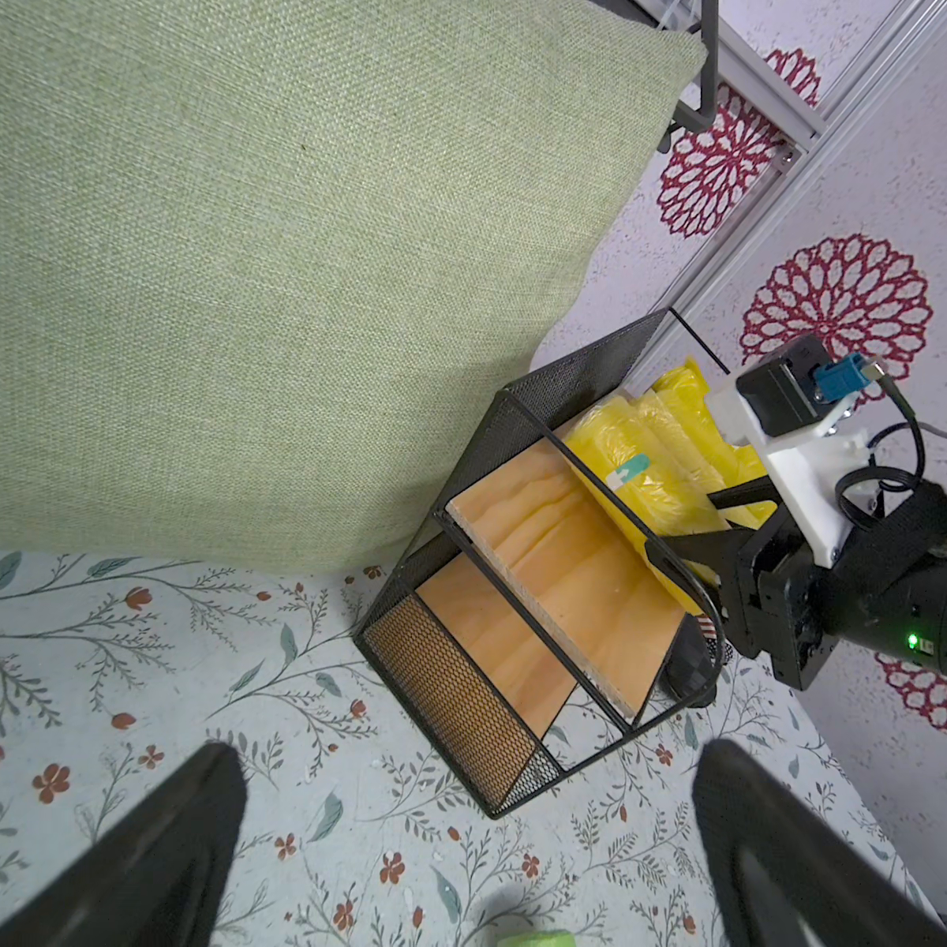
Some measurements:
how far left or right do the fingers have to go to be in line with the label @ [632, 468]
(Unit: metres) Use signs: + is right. +0.098
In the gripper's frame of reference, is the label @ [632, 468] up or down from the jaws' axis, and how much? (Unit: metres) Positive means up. -0.067
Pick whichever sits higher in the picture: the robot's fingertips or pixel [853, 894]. the robot's fingertips
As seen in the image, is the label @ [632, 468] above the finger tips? yes
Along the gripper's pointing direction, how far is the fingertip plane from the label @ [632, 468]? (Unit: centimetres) 24.7
